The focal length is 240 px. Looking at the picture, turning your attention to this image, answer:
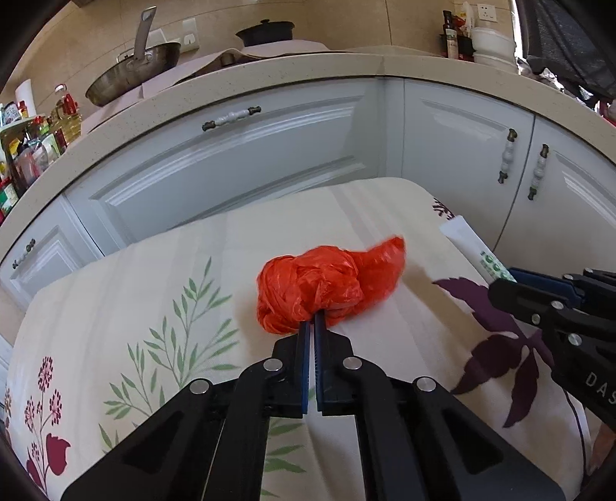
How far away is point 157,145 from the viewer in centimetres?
33.9

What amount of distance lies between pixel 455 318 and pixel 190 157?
19.23 inches

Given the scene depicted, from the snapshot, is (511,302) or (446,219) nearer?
(511,302)

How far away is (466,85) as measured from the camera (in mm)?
292

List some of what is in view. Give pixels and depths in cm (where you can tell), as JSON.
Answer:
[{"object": "sachet", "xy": [469, 242], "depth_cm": 12.7}, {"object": "beige counter", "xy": [308, 73], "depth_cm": 38.2}, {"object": "crumpled red plastic bag", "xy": [326, 285], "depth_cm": 11.3}, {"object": "flower-print tablecloth", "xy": [154, 277], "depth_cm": 20.2}, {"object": "steel pan", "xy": [135, 73]}]

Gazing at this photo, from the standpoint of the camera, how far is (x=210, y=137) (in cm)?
38.9

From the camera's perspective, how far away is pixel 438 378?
0.358 ft

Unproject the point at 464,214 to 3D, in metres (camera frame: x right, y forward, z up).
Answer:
(0.384, 0.499, 0.112)

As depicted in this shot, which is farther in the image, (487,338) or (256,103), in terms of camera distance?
(256,103)

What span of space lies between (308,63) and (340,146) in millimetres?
237

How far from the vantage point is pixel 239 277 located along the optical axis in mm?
187

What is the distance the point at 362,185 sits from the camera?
26.7 cm

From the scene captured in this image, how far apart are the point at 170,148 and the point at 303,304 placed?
0.432 meters

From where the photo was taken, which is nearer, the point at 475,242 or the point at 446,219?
the point at 475,242

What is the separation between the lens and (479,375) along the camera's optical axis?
103mm

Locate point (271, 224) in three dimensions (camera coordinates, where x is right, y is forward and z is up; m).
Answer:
(-0.040, 0.233, 0.035)

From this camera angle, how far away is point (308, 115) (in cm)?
46.2

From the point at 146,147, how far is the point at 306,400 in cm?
47.8
